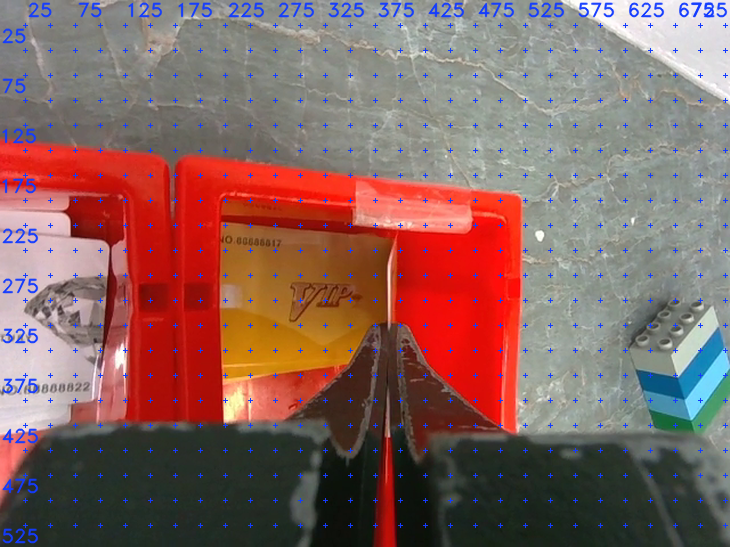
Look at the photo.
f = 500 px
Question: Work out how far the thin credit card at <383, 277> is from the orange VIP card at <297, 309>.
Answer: Somewhere around 1.7 inches.

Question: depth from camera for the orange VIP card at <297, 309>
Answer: Close to 7.9 inches.

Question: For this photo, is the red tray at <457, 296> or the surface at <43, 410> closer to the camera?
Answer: Should be the surface at <43, 410>.

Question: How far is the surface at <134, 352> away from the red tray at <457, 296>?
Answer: About 4.7 inches, straight-line.

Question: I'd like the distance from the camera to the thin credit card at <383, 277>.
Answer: Roughly 8.7 inches.

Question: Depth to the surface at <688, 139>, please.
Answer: It's about 14.7 inches away.

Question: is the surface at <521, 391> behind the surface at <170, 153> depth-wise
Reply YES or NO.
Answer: YES

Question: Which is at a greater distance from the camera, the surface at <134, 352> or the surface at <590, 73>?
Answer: The surface at <590, 73> is the farther one.

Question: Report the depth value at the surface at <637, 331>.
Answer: Somewhere near 13.7 inches.

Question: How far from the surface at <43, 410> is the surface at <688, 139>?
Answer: About 17.5 inches apart.

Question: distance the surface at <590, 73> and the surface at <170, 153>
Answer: Around 10.5 inches, point to point.

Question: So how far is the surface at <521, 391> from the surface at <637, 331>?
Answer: The distance is about 4.8 inches.

